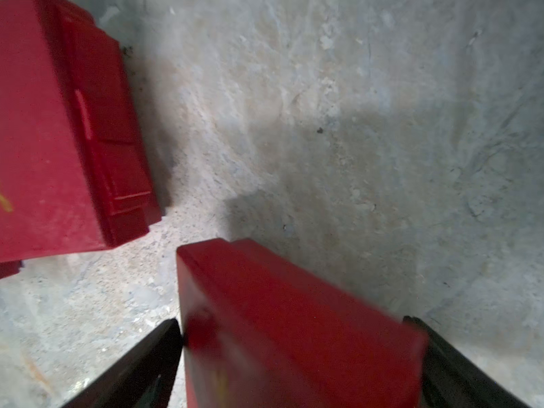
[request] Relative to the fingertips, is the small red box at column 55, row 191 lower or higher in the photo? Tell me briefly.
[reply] In the photo, the small red box at column 55, row 191 appears higher than the fingertips.
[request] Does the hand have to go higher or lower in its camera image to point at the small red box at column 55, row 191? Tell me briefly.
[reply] Up, toward the small red box at column 55, row 191.
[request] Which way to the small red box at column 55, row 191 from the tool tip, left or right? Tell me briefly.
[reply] The small red box at column 55, row 191? left.
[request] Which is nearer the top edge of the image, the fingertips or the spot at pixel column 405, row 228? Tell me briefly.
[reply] The spot at pixel column 405, row 228 is closer to the top edge than the fingertips.
